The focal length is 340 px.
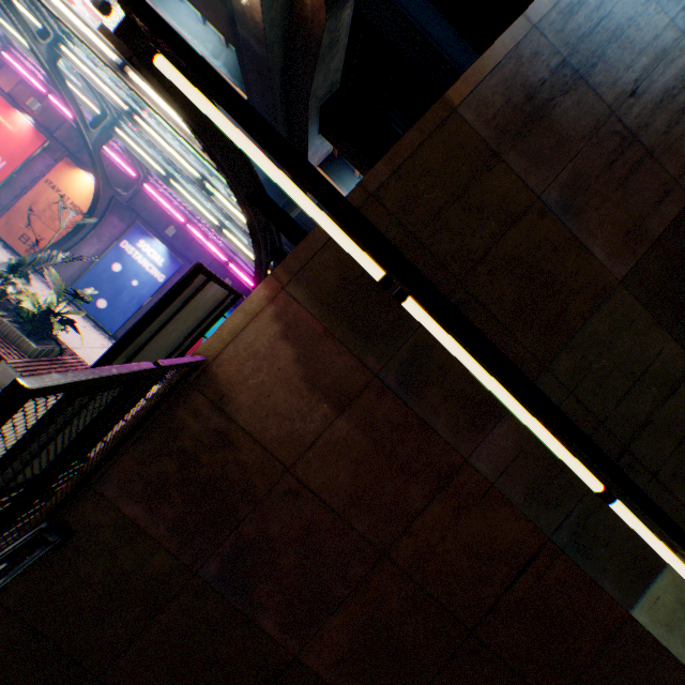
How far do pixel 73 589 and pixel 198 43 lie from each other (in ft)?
86.3

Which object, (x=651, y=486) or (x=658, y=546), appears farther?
(x=651, y=486)

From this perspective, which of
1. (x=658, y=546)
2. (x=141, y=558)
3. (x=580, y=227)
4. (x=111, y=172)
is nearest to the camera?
(x=658, y=546)

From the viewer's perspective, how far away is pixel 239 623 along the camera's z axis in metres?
3.90

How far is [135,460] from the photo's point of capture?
12.4 ft

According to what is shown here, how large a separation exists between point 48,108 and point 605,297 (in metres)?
21.2

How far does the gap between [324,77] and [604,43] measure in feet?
40.2

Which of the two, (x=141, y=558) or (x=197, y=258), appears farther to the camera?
(x=197, y=258)

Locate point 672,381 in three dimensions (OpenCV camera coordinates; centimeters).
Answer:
(431, 51, 447)

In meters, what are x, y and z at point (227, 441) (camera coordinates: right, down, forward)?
(-1.31, 1.12, 3.88)

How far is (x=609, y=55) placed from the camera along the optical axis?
4.38m

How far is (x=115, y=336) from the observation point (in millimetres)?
14992

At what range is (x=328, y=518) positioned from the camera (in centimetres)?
400

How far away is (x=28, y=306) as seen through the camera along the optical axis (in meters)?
8.51

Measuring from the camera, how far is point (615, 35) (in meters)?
4.39

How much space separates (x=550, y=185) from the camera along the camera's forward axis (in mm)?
4293

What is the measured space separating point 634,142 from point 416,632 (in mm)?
6701

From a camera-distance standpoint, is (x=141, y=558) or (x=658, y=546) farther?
(x=141, y=558)

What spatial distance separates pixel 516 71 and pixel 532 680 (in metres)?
7.58

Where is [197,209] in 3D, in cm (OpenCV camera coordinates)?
(-487, -448, 1151)

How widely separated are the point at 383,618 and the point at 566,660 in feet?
8.08

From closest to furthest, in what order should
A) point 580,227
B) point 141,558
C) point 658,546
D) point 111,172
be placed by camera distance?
1. point 658,546
2. point 141,558
3. point 580,227
4. point 111,172

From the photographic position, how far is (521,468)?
14.0 feet
